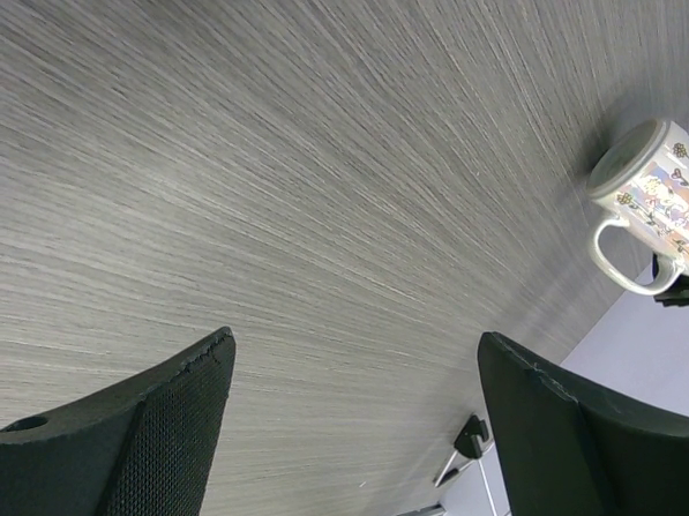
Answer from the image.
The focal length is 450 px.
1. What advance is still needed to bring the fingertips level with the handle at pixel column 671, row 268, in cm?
18.2 centimetres from the fingertips.
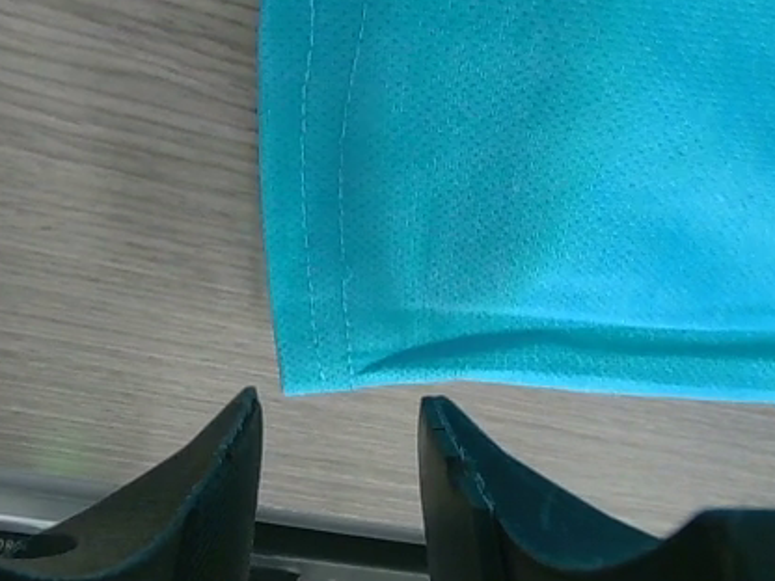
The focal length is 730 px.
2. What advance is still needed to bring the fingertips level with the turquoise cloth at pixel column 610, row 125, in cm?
2.3 centimetres from the fingertips.
